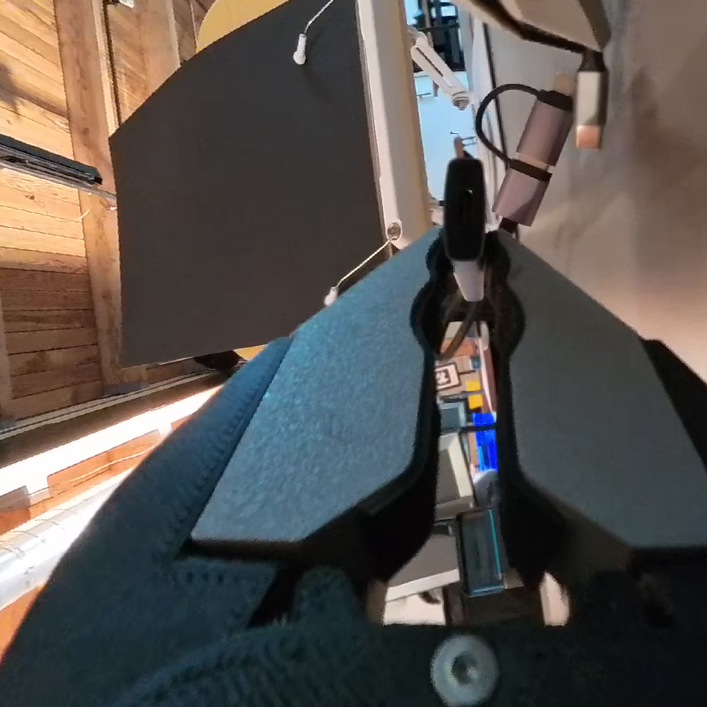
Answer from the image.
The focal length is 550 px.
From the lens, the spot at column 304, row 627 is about 2.3 inches away.
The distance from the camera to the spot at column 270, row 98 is 19.0 inches.
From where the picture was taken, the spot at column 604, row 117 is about 5.5 inches away.
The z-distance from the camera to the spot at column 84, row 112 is 175.6 inches.
